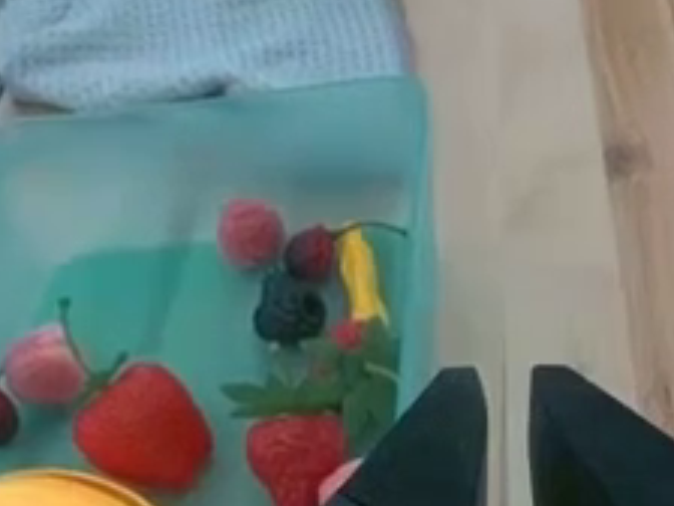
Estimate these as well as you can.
Query: After a horizontal flip of this frame, like a selfie preview, where would the red strawberry at (145, 441) appear: left or right?
Result: right
Query: Which side edge of the frame is the container at (79, 203) closest to: left or right?
Result: left
Query: Scanning this image left to right, as in English, would you reach the container at (79, 203) before or after the centre?
Result: before
Query: Should a rope on the red strawberry at (145, 441) be pulled leftwards to centre it in the frame?
Result: no
